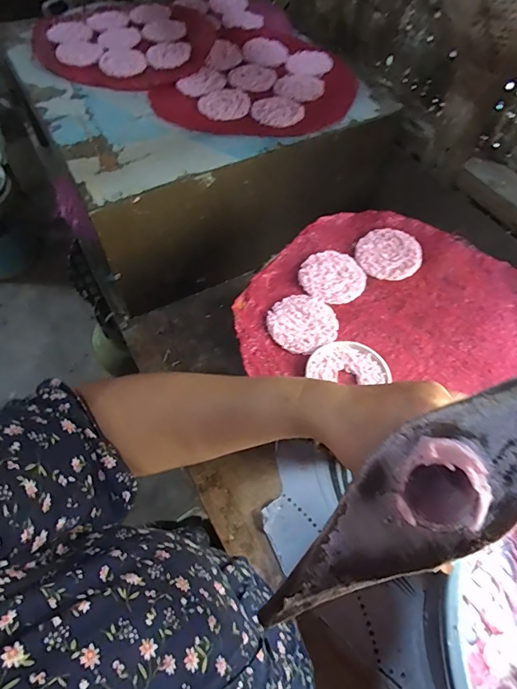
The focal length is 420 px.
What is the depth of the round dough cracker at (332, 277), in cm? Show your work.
Endpoints: (297, 277), (367, 277)
Actual size ≈ 8.7 cm
Size in the image = 367 - 297 = 70 px
Depth = focal length × actual size / size in the image = 420 × 8.7 / 70 = 52.2 cm
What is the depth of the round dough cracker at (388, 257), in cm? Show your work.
Endpoints: (353, 254), (422, 254)
Actual size ≈ 9.0 cm
Size in the image = 422 - 353 = 69 px
Depth = focal length × actual size / size in the image = 420 × 9.0 / 69 = 54.8 cm
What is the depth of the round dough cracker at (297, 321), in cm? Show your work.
Endpoints: (265, 324), (339, 324)
Actual size ≈ 8.5 cm
Size in the image = 339 - 265 = 74 px
Depth = focal length × actual size / size in the image = 420 × 8.5 / 74 = 48.2 cm
